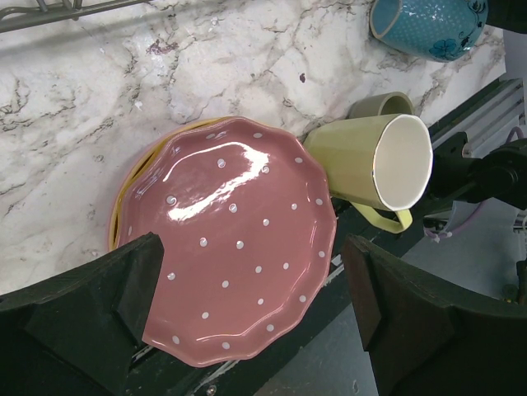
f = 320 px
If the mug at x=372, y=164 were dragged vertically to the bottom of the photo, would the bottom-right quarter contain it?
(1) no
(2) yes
2
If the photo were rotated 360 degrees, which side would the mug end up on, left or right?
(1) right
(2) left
1
